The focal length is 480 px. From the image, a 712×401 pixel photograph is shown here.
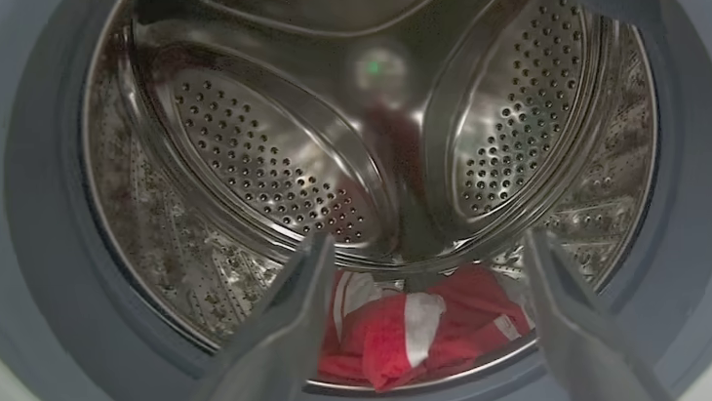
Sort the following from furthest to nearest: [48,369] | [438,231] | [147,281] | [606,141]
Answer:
[438,231] → [606,141] → [147,281] → [48,369]

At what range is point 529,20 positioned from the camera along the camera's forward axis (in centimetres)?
52.8

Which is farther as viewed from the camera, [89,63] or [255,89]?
[255,89]

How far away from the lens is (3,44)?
0.166 meters

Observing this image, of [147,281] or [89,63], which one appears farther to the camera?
[147,281]

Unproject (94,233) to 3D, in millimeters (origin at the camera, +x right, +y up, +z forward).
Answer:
(-138, -18, 279)

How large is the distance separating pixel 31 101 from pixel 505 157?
514 millimetres

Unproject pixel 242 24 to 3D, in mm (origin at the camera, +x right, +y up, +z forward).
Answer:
(-123, 194, 563)

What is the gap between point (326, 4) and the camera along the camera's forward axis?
21.49 inches

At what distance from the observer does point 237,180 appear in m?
0.626

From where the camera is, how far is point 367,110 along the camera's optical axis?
23.28 inches

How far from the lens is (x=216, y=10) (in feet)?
1.832

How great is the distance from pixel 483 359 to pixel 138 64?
1.562 feet

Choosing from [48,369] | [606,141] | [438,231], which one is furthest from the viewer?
[438,231]

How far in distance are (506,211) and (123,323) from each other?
0.476m

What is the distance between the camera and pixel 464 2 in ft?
1.720

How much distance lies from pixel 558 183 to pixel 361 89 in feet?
0.889

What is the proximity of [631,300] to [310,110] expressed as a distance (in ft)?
1.436

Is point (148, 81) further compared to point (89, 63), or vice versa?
point (148, 81)

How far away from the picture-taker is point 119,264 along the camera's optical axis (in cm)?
30.1

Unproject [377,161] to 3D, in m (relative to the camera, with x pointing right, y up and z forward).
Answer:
(0.029, 0.049, 0.620)

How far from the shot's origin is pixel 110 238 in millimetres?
299

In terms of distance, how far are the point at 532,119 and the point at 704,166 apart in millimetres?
407
